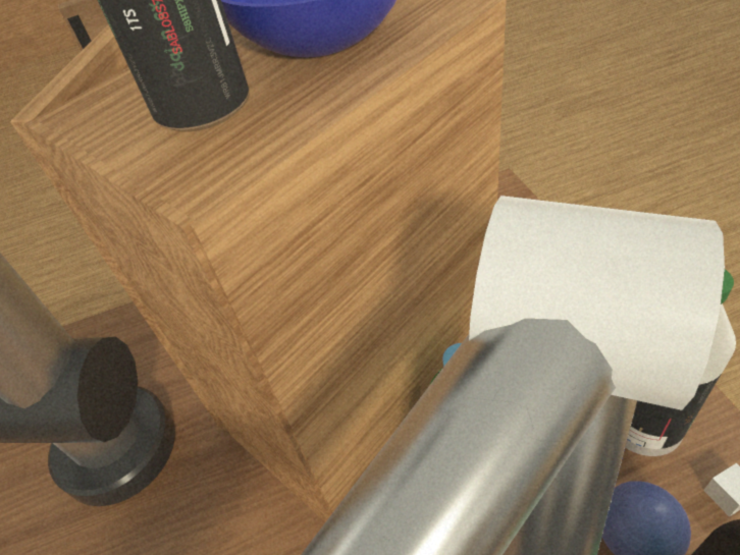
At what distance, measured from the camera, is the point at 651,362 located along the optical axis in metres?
0.198

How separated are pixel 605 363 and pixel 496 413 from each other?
4.4cm

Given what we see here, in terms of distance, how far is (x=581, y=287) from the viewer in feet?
0.658

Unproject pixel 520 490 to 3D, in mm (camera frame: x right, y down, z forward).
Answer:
(50, 71, 192)

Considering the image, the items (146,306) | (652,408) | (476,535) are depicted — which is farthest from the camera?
(652,408)

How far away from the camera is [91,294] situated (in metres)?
1.902

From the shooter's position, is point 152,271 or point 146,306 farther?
point 146,306

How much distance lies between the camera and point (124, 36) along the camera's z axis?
0.256m

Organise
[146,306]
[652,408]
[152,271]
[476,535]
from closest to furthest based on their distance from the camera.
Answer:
1. [476,535]
2. [152,271]
3. [146,306]
4. [652,408]

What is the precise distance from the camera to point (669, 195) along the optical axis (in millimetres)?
1859

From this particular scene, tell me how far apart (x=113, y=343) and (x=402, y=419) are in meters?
0.271

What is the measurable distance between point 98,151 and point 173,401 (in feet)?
1.360

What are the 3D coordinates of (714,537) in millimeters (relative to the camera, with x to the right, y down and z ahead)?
(185, 140, 312)

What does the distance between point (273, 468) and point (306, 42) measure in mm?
393

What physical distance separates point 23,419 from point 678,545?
52.9 centimetres

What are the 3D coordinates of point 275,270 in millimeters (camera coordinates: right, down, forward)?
(-48, -4, 294)

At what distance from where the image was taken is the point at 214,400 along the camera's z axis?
20.43 inches

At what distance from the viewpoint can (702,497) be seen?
50.6 cm

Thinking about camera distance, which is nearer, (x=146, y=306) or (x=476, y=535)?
(x=476, y=535)

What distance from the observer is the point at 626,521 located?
445 millimetres

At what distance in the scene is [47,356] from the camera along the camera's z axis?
0.458m

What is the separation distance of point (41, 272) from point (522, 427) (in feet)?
7.176
